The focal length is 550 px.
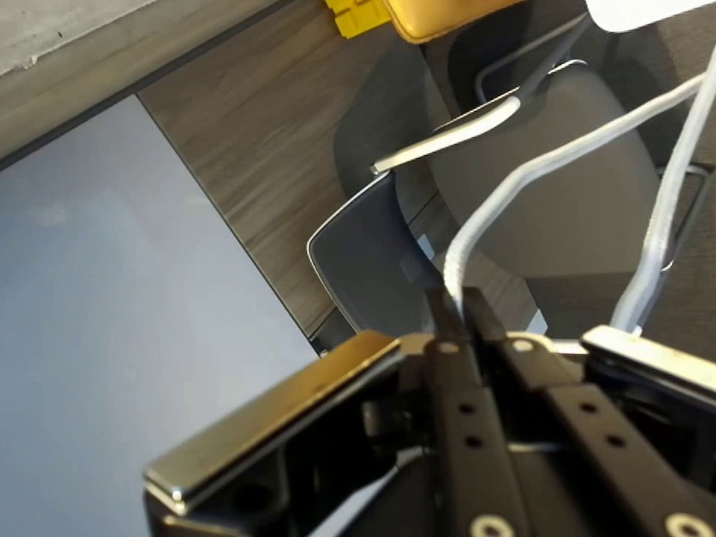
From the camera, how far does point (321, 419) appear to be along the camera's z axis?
102mm

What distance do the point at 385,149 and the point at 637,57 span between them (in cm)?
68.5

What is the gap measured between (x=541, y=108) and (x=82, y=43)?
898mm

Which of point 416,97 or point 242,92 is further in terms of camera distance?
point 416,97

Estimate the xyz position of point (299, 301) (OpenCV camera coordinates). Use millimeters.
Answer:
(-147, 83, 1375)

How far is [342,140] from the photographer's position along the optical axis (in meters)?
1.476

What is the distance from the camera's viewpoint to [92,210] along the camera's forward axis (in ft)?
3.564

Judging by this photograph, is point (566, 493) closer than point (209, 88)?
Yes

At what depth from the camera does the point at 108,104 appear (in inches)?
43.76

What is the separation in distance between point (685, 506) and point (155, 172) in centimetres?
121.7

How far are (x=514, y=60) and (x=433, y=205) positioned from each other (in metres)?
0.487

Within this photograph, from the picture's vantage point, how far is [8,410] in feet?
3.243

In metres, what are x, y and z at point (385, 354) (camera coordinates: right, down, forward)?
(0.006, 0.019, 0.120)

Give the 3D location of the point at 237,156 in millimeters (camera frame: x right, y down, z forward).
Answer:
(-284, -264, 1294)

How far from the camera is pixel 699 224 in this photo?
1579 millimetres

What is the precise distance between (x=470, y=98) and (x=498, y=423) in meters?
1.815

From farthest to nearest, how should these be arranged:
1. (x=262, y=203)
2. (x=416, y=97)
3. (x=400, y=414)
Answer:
(x=416, y=97) → (x=262, y=203) → (x=400, y=414)

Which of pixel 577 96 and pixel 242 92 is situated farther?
pixel 242 92

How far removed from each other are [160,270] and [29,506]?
0.495 metres

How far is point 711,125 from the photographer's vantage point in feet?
4.543

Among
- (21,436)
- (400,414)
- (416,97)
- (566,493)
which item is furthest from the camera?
(416,97)

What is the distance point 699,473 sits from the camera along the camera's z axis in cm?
11.0

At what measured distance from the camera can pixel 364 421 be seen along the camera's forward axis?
0.358ft
